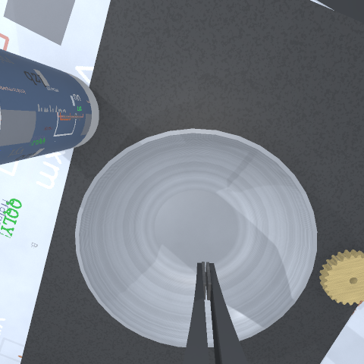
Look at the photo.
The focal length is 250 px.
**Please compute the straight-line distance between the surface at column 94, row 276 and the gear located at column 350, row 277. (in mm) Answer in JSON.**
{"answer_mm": 230}

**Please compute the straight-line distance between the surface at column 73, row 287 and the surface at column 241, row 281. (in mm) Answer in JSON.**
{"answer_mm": 169}

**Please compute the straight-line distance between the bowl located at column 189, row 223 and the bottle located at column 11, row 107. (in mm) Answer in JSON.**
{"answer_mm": 156}

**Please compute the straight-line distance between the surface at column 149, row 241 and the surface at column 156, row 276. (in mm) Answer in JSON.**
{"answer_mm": 35}

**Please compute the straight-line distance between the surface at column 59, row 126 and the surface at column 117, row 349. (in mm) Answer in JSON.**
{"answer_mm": 246}

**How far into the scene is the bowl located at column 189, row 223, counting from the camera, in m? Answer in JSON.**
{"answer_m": 0.225}

